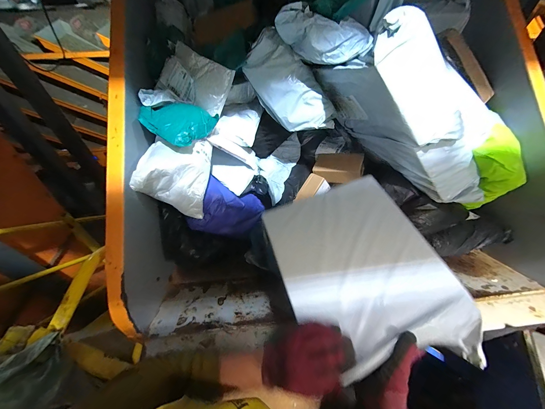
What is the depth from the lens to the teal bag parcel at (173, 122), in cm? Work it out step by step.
Edges: (141, 106), (206, 137)
True size across the view: about 17.5 cm
Size in pixels = sqrt((206 - 141)^2 + (137 - 106)^2) = 72 px
Focal length: about 230 px
Distance from the camera = focal length * true size / size in pixels = 230 * 17.5 / 72 = 55.9 cm
